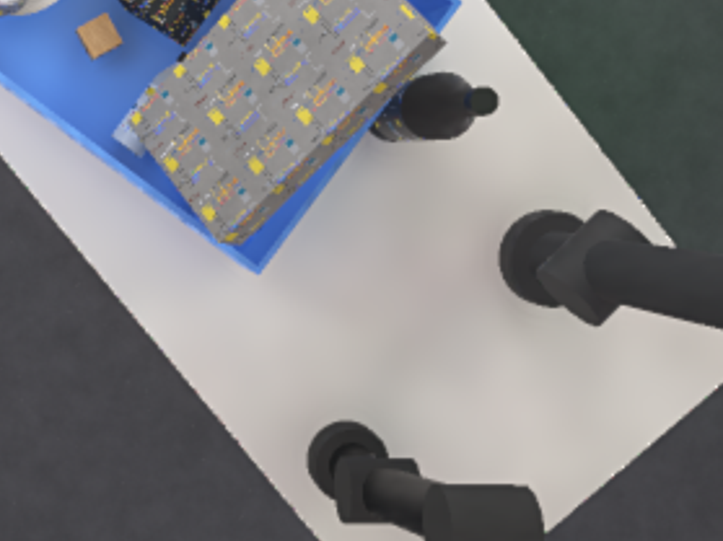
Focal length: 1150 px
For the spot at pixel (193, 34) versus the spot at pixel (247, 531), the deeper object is the spot at pixel (247, 531).
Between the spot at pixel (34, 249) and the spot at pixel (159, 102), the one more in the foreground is the spot at pixel (159, 102).
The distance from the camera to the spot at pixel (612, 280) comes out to 1.33 m.
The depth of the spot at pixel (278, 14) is 1.24 m.
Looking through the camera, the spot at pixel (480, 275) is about 1.55 m away.
